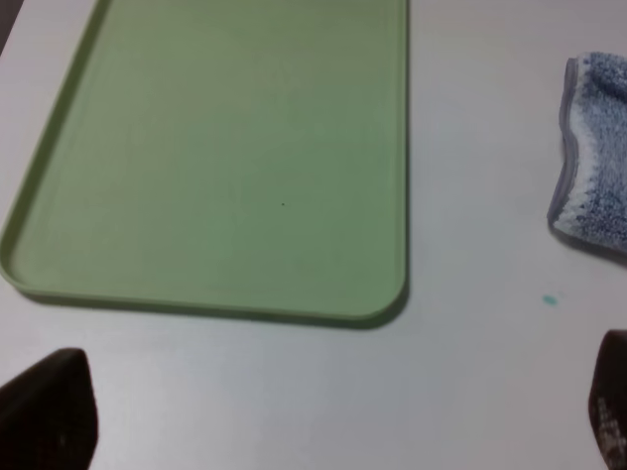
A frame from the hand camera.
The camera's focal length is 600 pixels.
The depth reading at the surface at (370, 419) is 350 millimetres.
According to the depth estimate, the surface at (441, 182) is 439 millimetres from the camera.
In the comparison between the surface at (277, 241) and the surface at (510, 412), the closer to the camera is the surface at (510, 412).
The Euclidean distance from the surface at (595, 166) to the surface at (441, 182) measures 100 millimetres.
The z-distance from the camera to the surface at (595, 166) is 388 millimetres.
